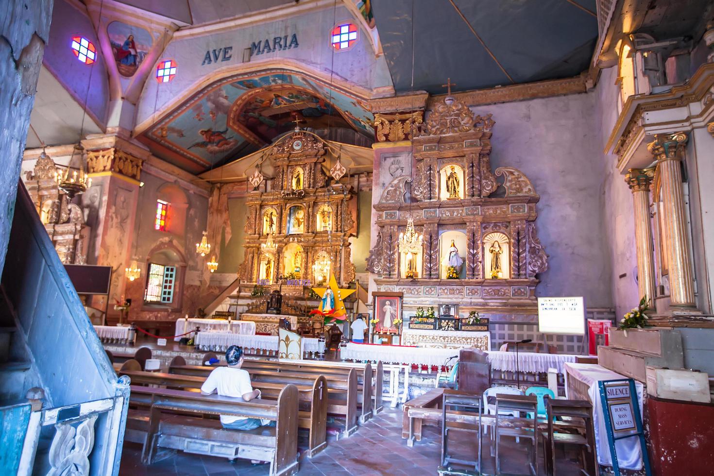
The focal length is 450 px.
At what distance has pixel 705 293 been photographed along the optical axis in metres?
4.91

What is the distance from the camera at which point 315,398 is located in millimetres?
4863

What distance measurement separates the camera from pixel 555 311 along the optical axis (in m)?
8.51

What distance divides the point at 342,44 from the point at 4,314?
45.7ft

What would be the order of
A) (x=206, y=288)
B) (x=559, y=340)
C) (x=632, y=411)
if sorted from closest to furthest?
(x=632, y=411)
(x=559, y=340)
(x=206, y=288)

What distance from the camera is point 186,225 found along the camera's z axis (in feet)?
63.4

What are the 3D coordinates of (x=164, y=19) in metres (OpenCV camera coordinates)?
(-6.91, -7.87, 16.20)

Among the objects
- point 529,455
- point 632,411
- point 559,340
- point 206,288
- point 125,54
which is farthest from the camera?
point 206,288

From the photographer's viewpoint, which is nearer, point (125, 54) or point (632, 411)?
point (632, 411)

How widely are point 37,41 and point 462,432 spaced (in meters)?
6.15

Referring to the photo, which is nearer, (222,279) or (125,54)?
(125,54)

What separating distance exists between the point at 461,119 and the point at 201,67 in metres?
9.78

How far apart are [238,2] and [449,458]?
16.4 metres

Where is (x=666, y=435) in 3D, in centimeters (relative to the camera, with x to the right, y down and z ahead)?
(271, 173, 395)

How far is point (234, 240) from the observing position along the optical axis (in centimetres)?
2055

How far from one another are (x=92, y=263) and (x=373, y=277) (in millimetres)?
9757

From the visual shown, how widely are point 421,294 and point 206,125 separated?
1125 centimetres

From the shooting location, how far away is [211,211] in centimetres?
2078

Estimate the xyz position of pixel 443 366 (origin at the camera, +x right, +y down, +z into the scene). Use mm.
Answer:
(1625, 2431, 8492)

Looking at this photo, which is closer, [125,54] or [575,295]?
[575,295]

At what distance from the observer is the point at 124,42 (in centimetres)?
1631

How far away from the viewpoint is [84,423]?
2131 millimetres

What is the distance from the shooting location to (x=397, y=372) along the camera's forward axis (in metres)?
8.00
